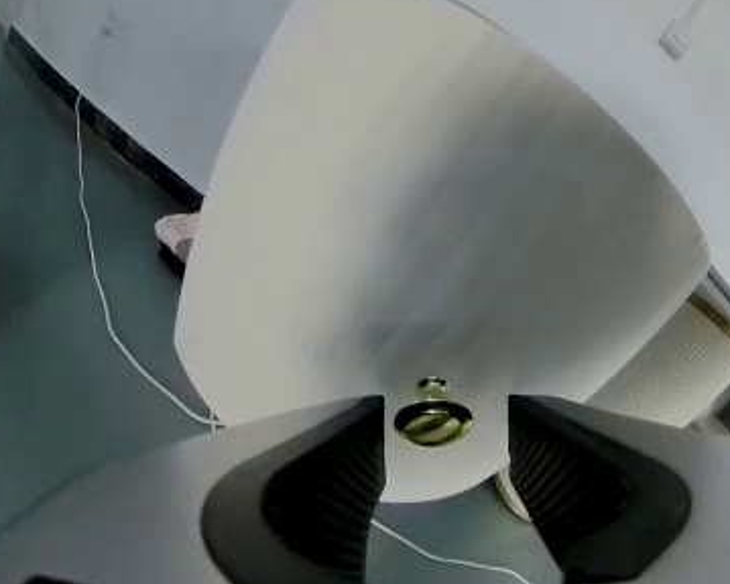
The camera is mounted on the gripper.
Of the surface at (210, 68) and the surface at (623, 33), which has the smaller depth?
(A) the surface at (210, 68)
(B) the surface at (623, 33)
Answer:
B
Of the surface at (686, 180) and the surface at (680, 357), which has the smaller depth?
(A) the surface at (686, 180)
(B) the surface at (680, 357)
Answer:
B
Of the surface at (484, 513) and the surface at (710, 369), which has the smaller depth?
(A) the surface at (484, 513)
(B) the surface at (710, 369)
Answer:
B
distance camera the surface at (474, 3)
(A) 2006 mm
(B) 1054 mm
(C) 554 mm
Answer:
C
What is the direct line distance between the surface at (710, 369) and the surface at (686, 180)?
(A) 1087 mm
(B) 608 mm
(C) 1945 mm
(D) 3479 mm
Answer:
B
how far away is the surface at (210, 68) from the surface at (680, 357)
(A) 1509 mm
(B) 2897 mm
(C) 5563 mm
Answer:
A
